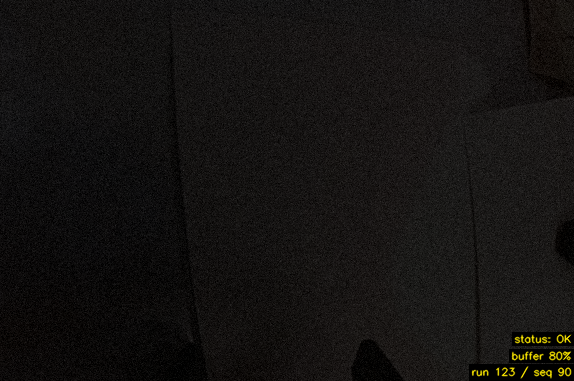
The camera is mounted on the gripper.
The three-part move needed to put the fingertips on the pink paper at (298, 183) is 0.5 centimetres to the right, 2.8 centimetres up and 3.6 centimetres forward.
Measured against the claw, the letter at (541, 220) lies right.
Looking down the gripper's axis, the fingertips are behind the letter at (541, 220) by 6.3 centimetres.
